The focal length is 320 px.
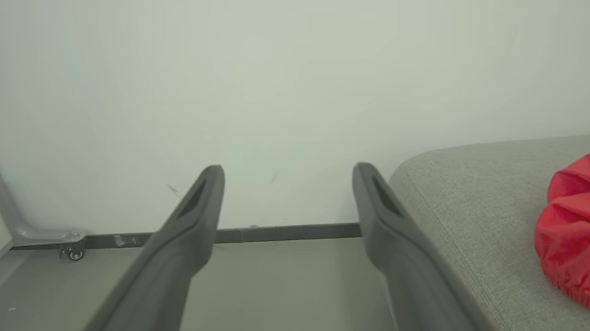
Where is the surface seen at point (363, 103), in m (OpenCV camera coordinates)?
(0.154, -0.140, 0.767)

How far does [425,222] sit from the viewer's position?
1.469ft

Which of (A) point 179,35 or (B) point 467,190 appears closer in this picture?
(B) point 467,190

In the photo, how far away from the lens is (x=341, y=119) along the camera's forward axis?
0.784 m

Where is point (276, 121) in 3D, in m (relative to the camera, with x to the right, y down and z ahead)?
(-0.045, -0.106, 0.792)

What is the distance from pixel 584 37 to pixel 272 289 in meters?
0.852

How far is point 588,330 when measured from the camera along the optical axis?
25.7cm

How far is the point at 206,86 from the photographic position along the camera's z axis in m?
0.759

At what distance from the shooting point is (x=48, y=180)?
872 mm

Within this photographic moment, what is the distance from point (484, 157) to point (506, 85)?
31.9cm

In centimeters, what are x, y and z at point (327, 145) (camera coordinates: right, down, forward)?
(7.8, -4.8, 81.6)

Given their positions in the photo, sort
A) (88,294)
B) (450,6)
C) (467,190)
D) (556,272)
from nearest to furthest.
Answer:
(556,272) → (467,190) → (450,6) → (88,294)

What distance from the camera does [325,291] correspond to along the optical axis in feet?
2.548

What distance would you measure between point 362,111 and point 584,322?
0.576 m

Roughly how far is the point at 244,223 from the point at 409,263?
2.890 feet

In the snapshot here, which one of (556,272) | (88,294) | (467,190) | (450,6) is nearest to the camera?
(556,272)

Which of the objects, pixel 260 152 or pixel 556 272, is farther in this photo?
pixel 260 152

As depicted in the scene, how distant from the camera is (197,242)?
0.086 metres

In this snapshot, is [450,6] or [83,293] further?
[83,293]

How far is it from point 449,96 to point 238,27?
483 millimetres

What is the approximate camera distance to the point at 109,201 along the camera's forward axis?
901 mm

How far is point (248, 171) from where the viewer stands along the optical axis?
2.799 feet

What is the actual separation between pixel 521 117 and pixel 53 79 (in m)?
1.097
